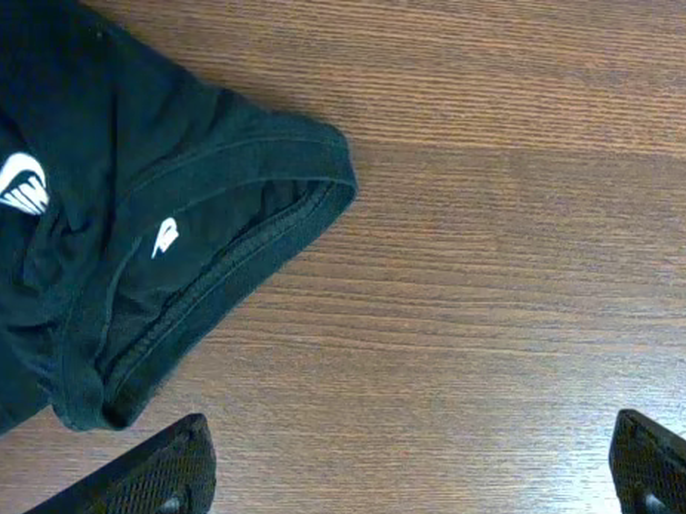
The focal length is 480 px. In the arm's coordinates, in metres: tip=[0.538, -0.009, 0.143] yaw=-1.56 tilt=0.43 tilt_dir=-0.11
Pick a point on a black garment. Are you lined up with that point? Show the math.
Black garment: at (159, 187)
Where the gripper would land: (397, 325)
Gap right in the image ≈ -0.102 m
Gap up in the image ≈ 0.063 m
Image right, in the arm's axes = (cos(yaw), sin(yaw)) = (cos(-1.56), sin(-1.56)) = (0.011, -1.000)
Image up, in the arm's axes = (-sin(yaw), cos(yaw)) = (1.000, 0.011)
Move = gap right · image right + gap up · image up = -0.102 · (0.011, -1.000) + 0.063 · (1.000, 0.011) = (0.062, 0.103) m
Target = tip + move = (0.538, -0.009) + (0.062, 0.103) = (0.600, 0.094) m
Distance to move = √(0.062² + 0.103²) = 0.120 m
Lined up (within 0.02 m)? 0.120 ≥ 0.02, so no
